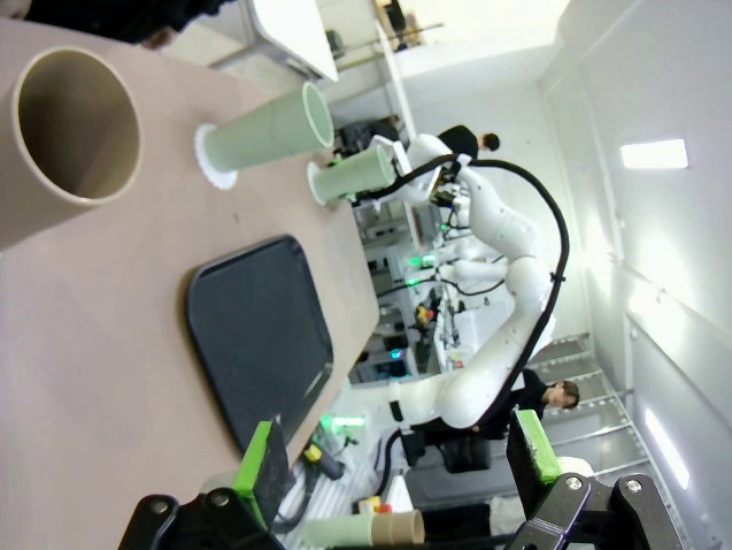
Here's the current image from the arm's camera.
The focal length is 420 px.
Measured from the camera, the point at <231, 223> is 55.4cm away.
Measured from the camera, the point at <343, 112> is 398.0cm away.
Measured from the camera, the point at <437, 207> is 252.9cm away.
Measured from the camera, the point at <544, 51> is 343.3cm away.
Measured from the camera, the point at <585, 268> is 451.4cm away.
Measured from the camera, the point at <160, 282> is 40.3cm away.
